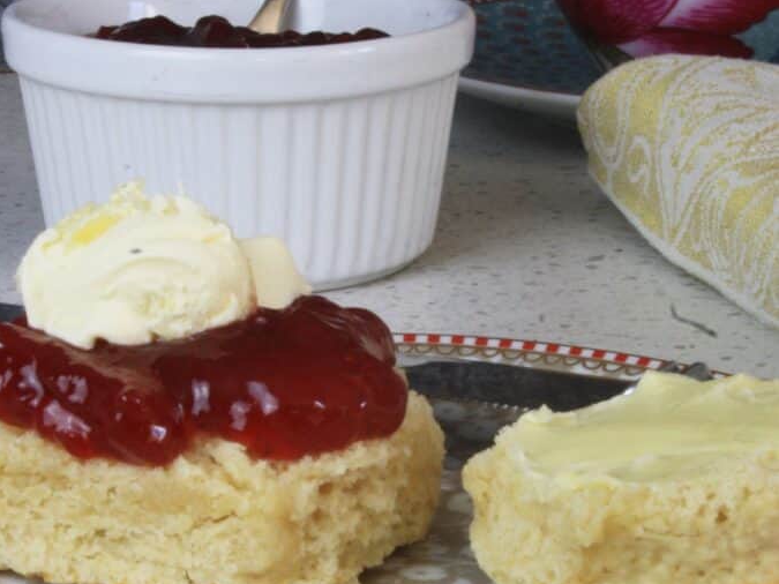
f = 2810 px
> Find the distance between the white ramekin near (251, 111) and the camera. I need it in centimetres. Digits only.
52.7
